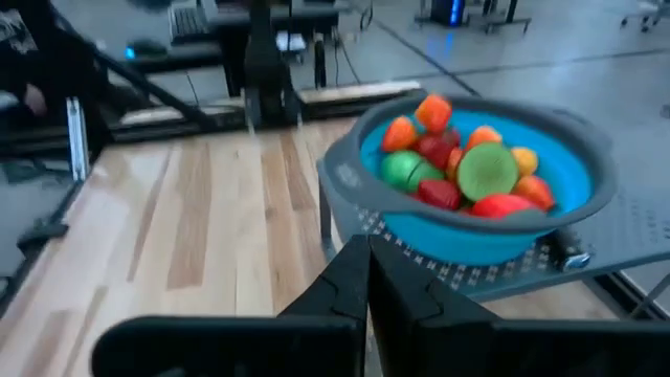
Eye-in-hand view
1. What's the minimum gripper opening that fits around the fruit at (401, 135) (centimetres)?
The fruit at (401, 135): about 3.1 centimetres.
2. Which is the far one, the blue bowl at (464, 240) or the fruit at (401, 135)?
I think the fruit.
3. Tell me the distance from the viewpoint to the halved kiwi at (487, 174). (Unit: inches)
Roughly 10.9 inches.
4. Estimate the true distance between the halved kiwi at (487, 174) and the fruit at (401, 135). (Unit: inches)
Close to 3.2 inches.
